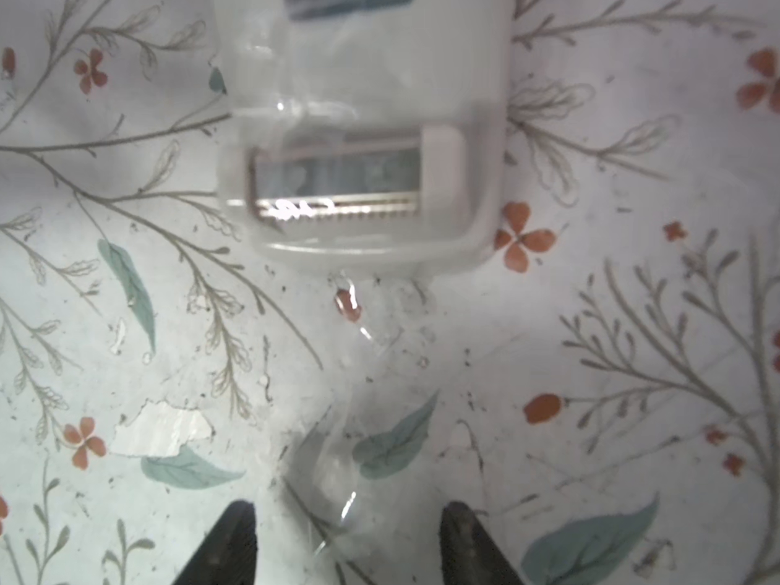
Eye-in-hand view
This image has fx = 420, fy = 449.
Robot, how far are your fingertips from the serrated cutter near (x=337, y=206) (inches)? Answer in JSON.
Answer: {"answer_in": 2.8}
